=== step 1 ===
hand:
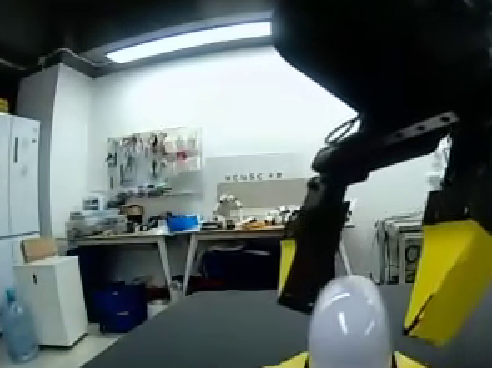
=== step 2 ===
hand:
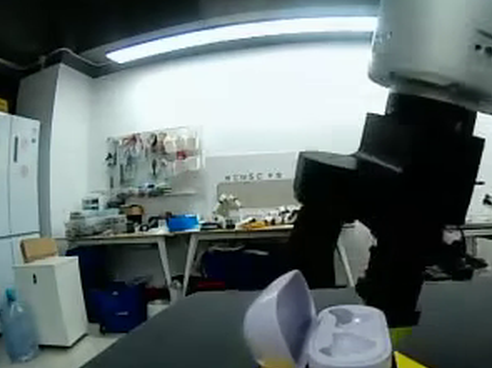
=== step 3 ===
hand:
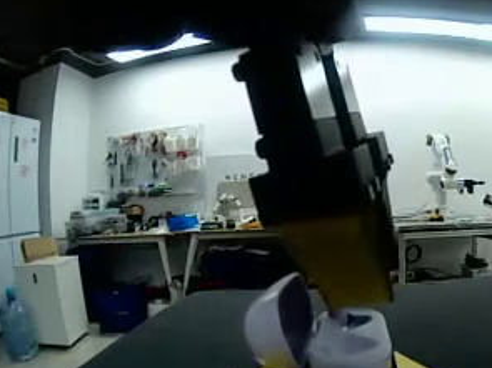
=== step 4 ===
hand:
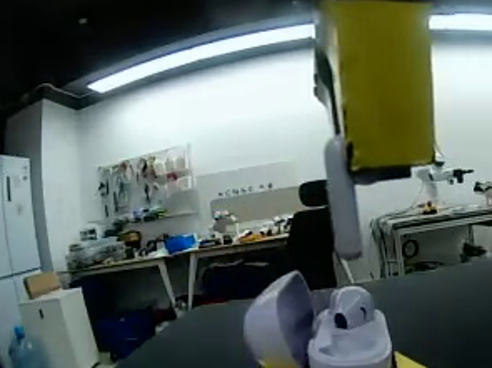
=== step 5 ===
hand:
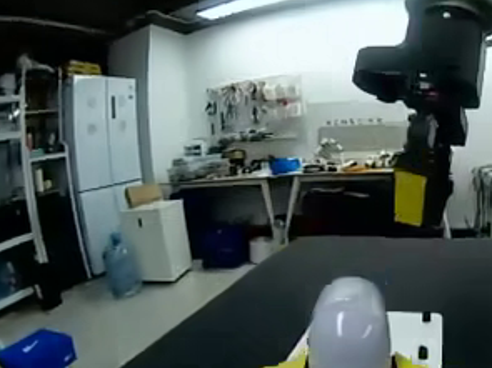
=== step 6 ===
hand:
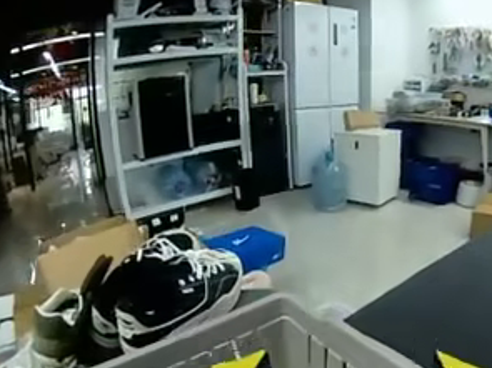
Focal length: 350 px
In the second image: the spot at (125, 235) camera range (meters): 2.89
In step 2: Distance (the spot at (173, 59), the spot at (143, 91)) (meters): 0.46
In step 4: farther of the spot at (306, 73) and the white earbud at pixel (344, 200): spot at (306, 73)
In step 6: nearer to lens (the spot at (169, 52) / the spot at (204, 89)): spot at (169, 52)
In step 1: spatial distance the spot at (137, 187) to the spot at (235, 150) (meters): 1.11
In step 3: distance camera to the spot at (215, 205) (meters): 3.27
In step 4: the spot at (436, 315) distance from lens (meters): 0.39
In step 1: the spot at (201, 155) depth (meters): 3.38
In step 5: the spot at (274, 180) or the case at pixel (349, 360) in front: case at pixel (349, 360)
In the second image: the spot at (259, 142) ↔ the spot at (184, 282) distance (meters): 1.41
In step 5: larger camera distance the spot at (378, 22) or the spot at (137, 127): spot at (137, 127)
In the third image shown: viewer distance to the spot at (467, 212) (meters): 2.38
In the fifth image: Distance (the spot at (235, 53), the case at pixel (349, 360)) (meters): 3.98
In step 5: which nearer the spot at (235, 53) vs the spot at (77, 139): spot at (77, 139)
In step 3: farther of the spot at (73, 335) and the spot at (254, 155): spot at (254, 155)
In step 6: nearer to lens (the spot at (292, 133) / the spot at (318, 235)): spot at (318, 235)
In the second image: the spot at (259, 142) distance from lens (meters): 3.27
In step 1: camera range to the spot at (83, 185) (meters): 3.69
